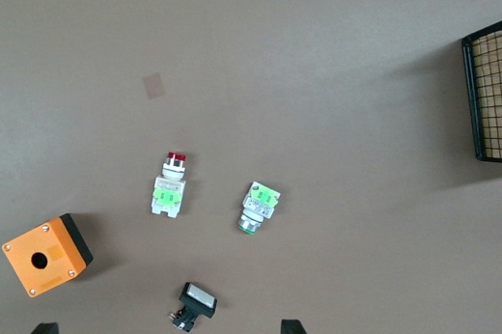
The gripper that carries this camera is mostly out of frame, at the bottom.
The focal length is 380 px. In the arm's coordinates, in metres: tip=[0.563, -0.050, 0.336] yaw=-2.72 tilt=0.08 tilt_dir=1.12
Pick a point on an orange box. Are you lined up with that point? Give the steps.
Orange box: pixel (48, 256)
Going straight down, the gripper lands at: (205, 198)
Error right in the image ≈ -0.192 m
Error up in the image ≈ -0.060 m
Image right, in the arm's axes = (cos(yaw), sin(yaw)) = (cos(-2.72), sin(-2.72)) = (-0.912, -0.409)
Image up, in the arm's axes = (-sin(yaw), cos(yaw)) = (0.409, -0.912)
Move = error right × image right + error up × image up = -0.192 × (-0.912, -0.409) + (-0.060) × (0.409, -0.912) = (0.151, 0.133) m
Goal = tip + move = (0.563, -0.050) + (0.151, 0.133) = (0.714, 0.083) m
Length of the move = √(0.151² + 0.133²) = 0.201 m
Lined up (within 0.02 m)? 0.201 ≥ 0.02, so no
